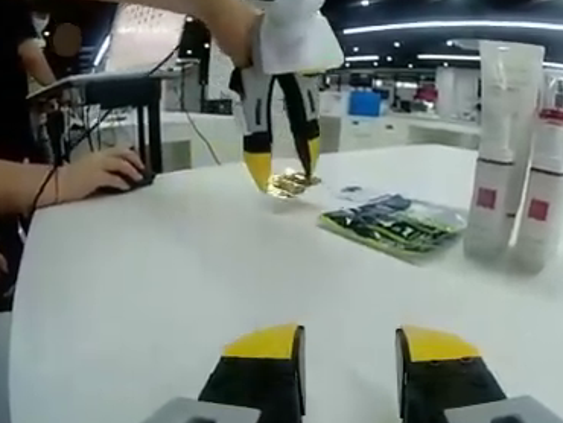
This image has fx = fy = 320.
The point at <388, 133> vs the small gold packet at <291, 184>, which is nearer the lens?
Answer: The small gold packet at <291, 184>
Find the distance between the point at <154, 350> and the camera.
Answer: About 152 mm
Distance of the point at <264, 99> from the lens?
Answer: About 310 mm
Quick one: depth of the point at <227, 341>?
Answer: About 164 mm
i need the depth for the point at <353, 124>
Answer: About 2935 mm
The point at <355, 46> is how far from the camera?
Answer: About 4862 mm
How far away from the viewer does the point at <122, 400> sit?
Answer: About 117 mm
